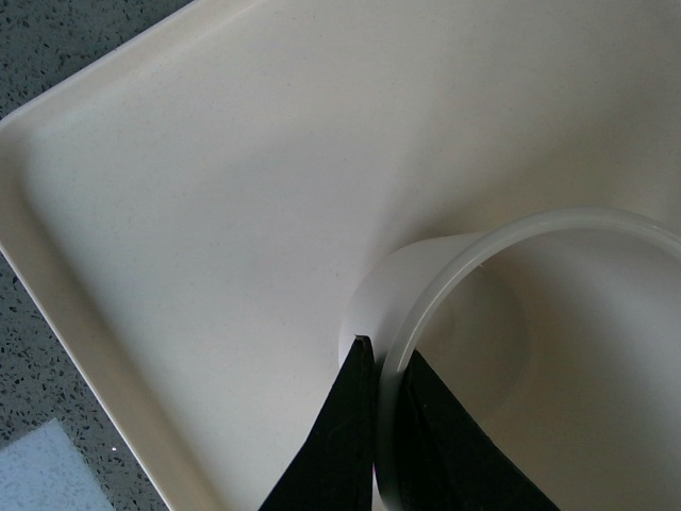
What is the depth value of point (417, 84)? That's 18.3 cm.
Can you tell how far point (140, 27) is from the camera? That's 18.1 cm.
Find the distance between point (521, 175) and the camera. It's 18.3 cm away.
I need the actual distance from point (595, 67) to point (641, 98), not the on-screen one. About 2.4 cm, straight-line.
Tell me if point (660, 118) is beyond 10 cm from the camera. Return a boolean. True
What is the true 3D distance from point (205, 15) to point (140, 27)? 3.0 cm
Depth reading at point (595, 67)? It's about 18.6 cm away.
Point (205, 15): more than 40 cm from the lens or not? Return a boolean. False
